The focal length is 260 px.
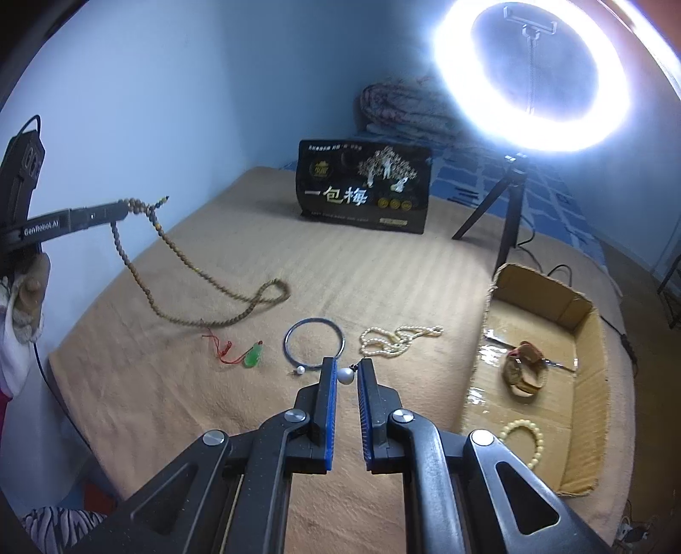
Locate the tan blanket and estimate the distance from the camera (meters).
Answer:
(362, 273), 0.380 meters

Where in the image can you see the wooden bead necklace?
(179,277)

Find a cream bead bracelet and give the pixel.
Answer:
(526,441)

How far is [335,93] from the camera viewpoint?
81.5 centimetres

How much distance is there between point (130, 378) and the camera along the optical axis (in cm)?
26.4

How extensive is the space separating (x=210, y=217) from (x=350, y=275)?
1.225 ft

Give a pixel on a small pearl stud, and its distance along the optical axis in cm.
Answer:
(300, 371), 27.3 cm

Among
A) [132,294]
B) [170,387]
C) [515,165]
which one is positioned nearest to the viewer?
[170,387]

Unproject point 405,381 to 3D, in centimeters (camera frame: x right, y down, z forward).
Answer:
(6.7, 9.1, 26.4)

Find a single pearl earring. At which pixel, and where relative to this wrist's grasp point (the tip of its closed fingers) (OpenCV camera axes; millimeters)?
(345, 376), offset (0, 2, -9)

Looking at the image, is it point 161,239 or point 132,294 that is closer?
point 132,294

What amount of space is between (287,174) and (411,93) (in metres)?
0.686

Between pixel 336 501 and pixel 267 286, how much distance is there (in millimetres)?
292

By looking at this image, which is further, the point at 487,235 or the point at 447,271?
the point at 487,235

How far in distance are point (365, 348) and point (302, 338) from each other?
2.99 inches

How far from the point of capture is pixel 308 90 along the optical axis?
0.698 metres

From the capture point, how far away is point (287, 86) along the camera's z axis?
24.24 inches

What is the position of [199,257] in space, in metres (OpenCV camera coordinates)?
(-0.262, -0.071, 0.425)

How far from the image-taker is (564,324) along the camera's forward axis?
0.921 ft

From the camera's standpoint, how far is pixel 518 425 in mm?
201

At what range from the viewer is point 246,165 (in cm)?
65.0

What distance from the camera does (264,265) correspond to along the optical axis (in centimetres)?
40.0
